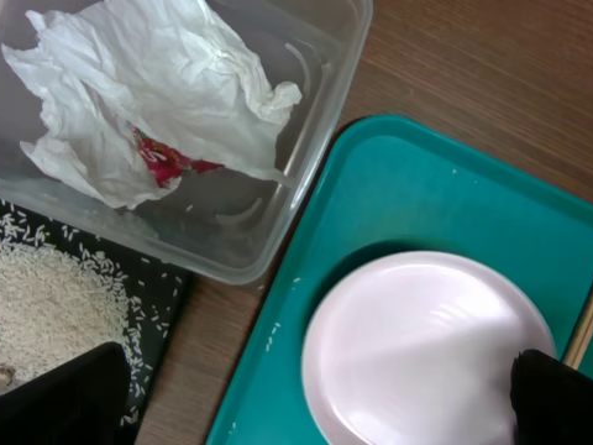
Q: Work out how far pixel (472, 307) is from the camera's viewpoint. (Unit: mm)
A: About 331 mm from the camera.
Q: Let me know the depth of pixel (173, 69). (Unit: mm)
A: Looks like 289 mm.
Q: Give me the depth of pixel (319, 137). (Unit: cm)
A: Pixel (319, 137) sits about 22.6 cm away.
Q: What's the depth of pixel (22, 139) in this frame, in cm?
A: Around 31.7 cm.
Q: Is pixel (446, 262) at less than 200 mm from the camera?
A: No.
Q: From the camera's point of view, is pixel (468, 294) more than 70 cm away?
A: No.
